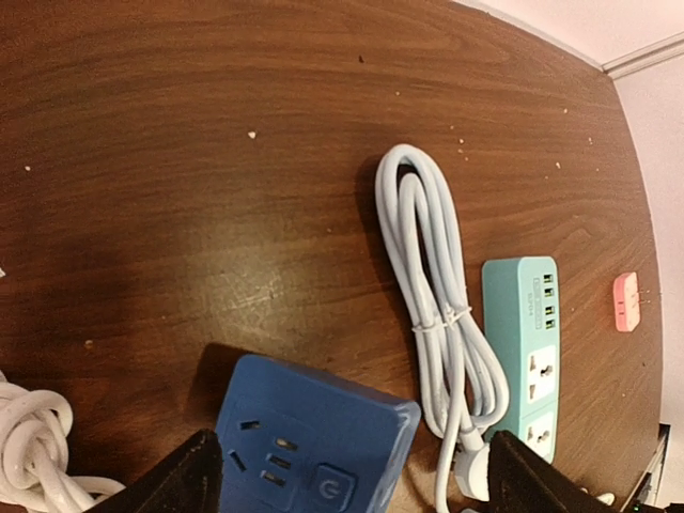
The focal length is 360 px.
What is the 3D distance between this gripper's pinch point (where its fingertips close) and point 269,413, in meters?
0.036

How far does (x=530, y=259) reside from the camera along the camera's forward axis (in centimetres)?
21.0

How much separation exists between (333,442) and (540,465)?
0.205 feet

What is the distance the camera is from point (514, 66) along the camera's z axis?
0.283m

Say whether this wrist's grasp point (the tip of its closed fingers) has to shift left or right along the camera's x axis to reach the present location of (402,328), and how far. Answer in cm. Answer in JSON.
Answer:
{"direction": "right", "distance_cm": 2.7}

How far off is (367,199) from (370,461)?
5.26 inches

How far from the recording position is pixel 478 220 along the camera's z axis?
232 millimetres

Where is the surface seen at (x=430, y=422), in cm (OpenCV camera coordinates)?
(4.6, 9.1, 19.4)

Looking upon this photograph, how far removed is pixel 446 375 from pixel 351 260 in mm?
83

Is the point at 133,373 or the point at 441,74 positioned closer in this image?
the point at 133,373

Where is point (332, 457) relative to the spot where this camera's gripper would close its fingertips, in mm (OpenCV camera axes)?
(-7, 7, 10)

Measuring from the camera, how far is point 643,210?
0.432 m

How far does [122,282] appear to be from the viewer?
0.436ft

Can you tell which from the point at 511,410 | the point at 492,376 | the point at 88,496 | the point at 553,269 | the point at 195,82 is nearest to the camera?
the point at 88,496

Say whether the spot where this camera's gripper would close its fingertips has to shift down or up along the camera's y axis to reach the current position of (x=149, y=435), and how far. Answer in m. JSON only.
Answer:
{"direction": "down", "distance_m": 0.022}

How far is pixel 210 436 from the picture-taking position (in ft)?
0.291

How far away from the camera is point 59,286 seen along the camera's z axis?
0.119m

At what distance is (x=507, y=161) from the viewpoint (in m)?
0.256

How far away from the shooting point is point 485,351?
18.0 cm

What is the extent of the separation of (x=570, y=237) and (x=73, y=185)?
0.370 m

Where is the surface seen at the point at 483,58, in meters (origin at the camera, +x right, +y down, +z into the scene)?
(0.114, -0.179, 0.260)

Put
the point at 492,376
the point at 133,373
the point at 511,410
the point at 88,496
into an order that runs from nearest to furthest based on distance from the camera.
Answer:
1. the point at 88,496
2. the point at 133,373
3. the point at 492,376
4. the point at 511,410

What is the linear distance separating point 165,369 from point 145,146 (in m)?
0.100

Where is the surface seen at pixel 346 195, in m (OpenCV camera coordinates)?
(-0.002, -0.038, 0.187)

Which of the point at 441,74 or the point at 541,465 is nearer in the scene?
the point at 541,465

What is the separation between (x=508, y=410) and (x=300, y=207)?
0.578ft
